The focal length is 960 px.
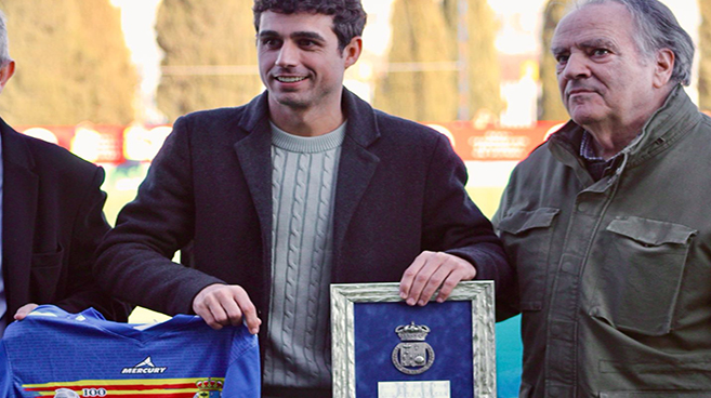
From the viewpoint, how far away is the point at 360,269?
2778mm

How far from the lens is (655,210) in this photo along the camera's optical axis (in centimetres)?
264

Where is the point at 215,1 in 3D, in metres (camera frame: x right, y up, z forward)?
(-4.06, 5.74, 27.80)

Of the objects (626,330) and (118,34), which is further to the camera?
(118,34)

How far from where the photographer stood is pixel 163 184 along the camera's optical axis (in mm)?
2867

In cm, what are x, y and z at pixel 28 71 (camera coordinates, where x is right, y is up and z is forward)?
(-921, 359, 2664)

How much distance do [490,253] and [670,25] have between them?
83 centimetres

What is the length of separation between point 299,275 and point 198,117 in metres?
0.61

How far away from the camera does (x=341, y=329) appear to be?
8.76ft

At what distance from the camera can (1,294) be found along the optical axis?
110 inches

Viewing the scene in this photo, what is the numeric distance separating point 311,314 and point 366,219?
321 millimetres

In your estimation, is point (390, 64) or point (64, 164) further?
point (390, 64)

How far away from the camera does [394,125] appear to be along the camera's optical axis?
2946 mm

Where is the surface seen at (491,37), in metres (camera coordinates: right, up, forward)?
(4.51, 5.37, 32.35)

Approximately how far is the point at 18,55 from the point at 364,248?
26.4 metres

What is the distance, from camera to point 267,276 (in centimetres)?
276

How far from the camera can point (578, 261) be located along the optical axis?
8.89ft

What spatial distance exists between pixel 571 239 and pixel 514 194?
0.40m

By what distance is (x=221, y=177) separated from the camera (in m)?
2.85

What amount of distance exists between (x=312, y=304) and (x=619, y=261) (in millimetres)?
862

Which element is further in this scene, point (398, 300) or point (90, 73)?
point (90, 73)
